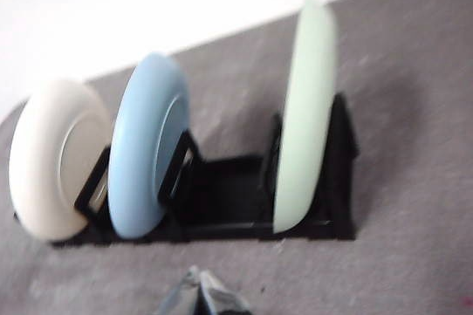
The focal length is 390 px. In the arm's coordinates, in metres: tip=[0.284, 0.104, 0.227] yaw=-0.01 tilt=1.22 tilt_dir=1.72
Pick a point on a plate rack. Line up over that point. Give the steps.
Plate rack: pixel (219, 211)
Spot straight below the gripper: below the picture
Gap right in the picture ~ -0.060 m
Gap up in the picture ~ 0.246 m
Picture right, in the arm's axes = (cos(yaw), sin(yaw)) = (cos(-0.01), sin(-0.01)) = (1.000, -0.010)
Picture up, in the arm's axes = (-sin(yaw), cos(yaw)) = (0.010, 1.000)
Move = gap right * picture right + gap up * picture up = -0.060 * (1.000, -0.010) + 0.246 * (0.010, 1.000) = (-0.058, 0.247) m
New position = tip + move = (0.284, 0.104) + (-0.058, 0.247) = (0.226, 0.351) m
Length of the move = sqrt((-0.058)**2 + 0.247**2) = 0.254 m
Lined up to begin with (within 0.02 m)? 0.254 >= 0.02, so no
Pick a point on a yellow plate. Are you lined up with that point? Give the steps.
Yellow plate: pixel (53, 170)
Spot straight below the gripper: below the picture
Gap right in the picture ~ -0.204 m
Gap up in the picture ~ 0.252 m
Picture right, in the arm's axes = (cos(yaw), sin(yaw)) = (cos(-0.01), sin(-0.01)) = (1.000, -0.010)
Picture up, in the arm's axes = (-sin(yaw), cos(yaw)) = (0.010, 1.000)
Move = gap right * picture right + gap up * picture up = -0.204 * (1.000, -0.010) + 0.252 * (0.010, 1.000) = (-0.201, 0.254) m
New position = tip + move = (0.284, 0.104) + (-0.201, 0.254) = (0.083, 0.358) m
Length of the move = sqrt((-0.201)**2 + 0.254**2) = 0.324 m
Lined up (within 0.02 m)? 0.324 >= 0.02, so no
